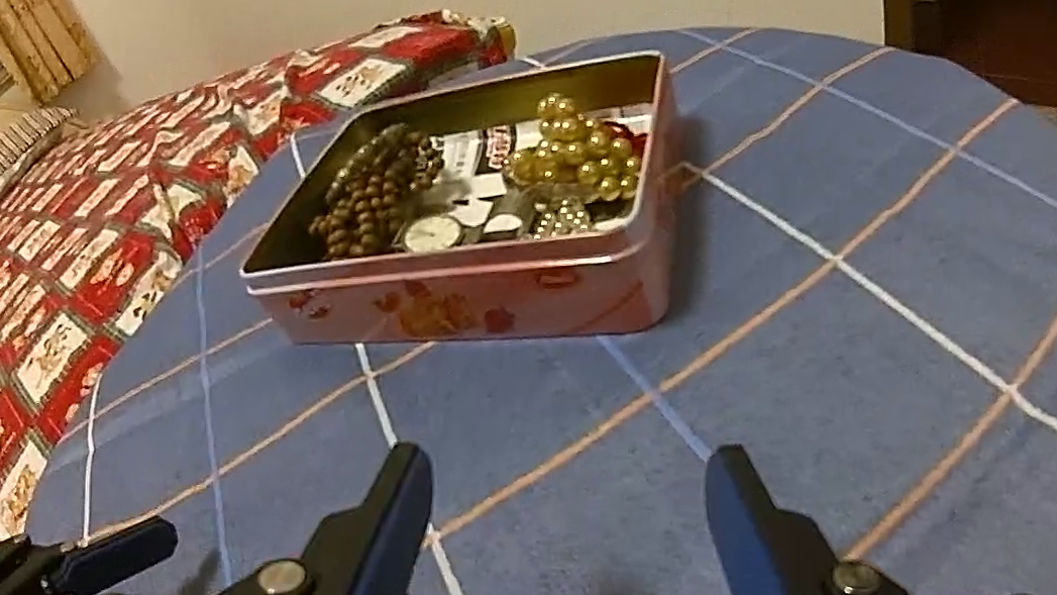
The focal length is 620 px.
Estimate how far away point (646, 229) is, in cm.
21.7
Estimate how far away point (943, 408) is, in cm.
17.0
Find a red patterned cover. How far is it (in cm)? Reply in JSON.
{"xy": [64, 289], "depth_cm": 45.1}
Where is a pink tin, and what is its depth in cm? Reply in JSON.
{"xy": [597, 280], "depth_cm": 22.0}
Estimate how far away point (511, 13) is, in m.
1.51
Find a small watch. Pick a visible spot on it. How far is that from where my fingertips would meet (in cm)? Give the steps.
Where the fingertips would meet: at (564, 472), depth ≈ 12.9 cm
Small watch: at (434, 229), depth ≈ 30.7 cm
Forward = object depth - fingertip depth = 30.7 - 12.9 = 17.8 cm
Right of the fingertips ≈ -6.4 cm
Down from the fingertips ≈ -7.3 cm
Total distance = √(forward² + right² + down²) = √(17.8² + (-6.4)² + (-7.3)²) = 20.3 cm
